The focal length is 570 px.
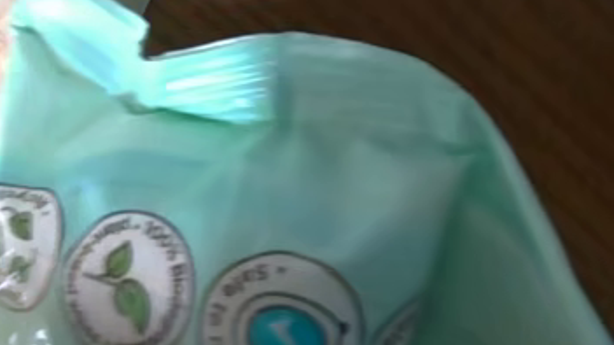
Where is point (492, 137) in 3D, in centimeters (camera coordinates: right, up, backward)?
(2.8, 0.5, -8.8)

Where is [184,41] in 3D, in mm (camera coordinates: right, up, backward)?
(-19, 20, -88)

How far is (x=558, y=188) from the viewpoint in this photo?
96mm

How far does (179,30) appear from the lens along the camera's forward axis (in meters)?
0.088

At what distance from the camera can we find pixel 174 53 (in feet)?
0.274

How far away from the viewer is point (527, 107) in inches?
3.67

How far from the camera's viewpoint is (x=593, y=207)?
0.096 metres

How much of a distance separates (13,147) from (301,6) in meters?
0.048

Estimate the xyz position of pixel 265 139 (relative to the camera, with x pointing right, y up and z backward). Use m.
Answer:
(-0.006, 0.005, -0.079)

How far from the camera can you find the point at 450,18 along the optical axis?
0.090 meters

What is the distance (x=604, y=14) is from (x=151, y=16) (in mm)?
71

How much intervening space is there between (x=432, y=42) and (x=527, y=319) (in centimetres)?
4.7

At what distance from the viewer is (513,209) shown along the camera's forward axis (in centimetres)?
8.9

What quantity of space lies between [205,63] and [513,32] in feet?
0.158

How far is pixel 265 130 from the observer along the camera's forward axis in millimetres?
79

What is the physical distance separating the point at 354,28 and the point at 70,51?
43 millimetres

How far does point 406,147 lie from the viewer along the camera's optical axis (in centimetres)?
8.3
